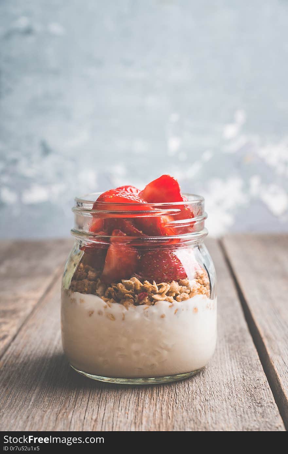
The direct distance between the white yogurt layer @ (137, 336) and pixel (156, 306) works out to 0.7 inches.
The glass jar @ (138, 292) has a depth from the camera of 13.5 inches.
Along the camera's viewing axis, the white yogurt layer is 13.6 inches out.
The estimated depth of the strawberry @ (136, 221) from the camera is 13.7 inches.
